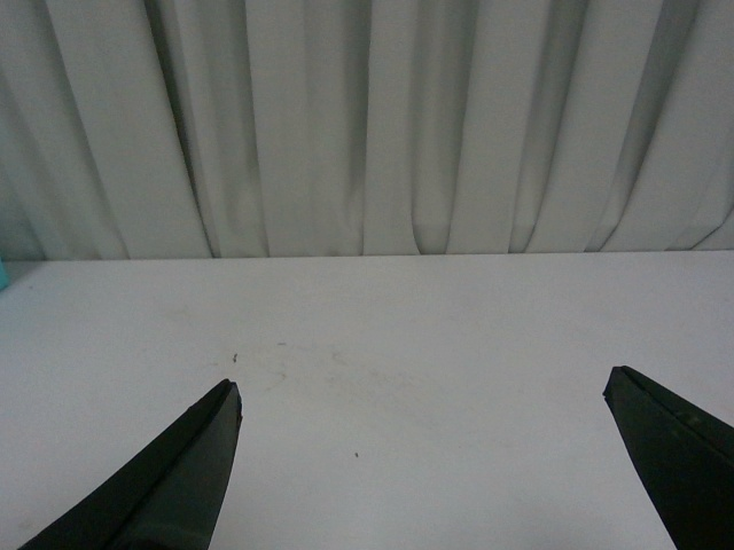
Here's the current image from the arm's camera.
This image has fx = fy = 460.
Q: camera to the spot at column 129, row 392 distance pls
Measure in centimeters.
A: Around 45.6 cm
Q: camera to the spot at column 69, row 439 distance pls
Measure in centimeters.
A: Around 40.8 cm
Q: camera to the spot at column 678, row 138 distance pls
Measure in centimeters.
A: Around 54.1 cm
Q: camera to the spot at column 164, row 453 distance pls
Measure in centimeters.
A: Around 7.8 cm
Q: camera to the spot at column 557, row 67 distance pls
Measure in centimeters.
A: Around 48.8 cm
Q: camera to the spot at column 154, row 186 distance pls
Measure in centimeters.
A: Around 55.1 cm
